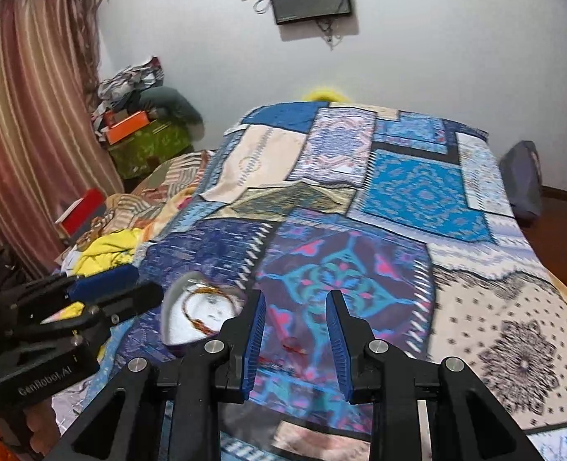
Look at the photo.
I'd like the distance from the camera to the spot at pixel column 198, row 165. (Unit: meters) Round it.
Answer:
1.01 m.
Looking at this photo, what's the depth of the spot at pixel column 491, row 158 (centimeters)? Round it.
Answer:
47 cm.
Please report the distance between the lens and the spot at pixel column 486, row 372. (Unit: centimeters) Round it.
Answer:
14 cm.
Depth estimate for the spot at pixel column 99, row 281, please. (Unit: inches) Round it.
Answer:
6 in.
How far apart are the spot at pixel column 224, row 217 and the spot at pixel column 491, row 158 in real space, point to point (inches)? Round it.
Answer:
25 in.
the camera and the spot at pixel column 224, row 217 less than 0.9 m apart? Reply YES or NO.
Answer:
YES.
